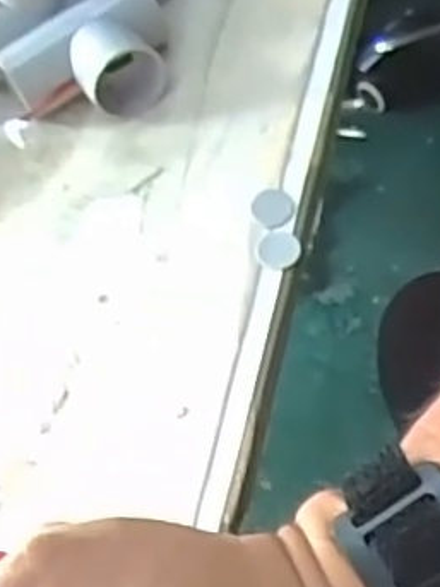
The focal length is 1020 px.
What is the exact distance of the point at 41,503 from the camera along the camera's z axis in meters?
0.365

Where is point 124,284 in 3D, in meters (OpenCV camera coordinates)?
(-0.038, -0.003, 0.412)

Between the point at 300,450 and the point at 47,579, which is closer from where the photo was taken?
the point at 47,579

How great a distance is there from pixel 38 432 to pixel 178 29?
8.43 inches

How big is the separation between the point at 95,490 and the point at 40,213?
0.134m

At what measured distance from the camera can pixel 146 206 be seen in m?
0.432

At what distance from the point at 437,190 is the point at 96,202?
977 mm

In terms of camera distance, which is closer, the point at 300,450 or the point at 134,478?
the point at 134,478

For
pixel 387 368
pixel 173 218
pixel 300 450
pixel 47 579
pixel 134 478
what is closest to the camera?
pixel 47 579

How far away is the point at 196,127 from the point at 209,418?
0.142 m

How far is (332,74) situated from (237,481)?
193mm

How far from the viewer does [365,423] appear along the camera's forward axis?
119.9cm

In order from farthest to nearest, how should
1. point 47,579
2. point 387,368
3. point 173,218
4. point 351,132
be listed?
point 351,132 → point 387,368 → point 173,218 → point 47,579

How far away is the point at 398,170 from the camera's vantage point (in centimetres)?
137.7

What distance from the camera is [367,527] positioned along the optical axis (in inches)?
10.70

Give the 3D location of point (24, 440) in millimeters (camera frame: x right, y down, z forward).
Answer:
(-71, 54, 380)

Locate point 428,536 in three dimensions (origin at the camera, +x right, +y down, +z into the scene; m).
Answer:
(0.054, 0.063, 0.264)

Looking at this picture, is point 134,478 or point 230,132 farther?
point 230,132

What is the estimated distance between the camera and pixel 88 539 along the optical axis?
270 millimetres

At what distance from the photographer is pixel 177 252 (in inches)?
16.35

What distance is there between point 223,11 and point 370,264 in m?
0.839

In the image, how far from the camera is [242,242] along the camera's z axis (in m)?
0.409

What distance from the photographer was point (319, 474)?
1.155 metres
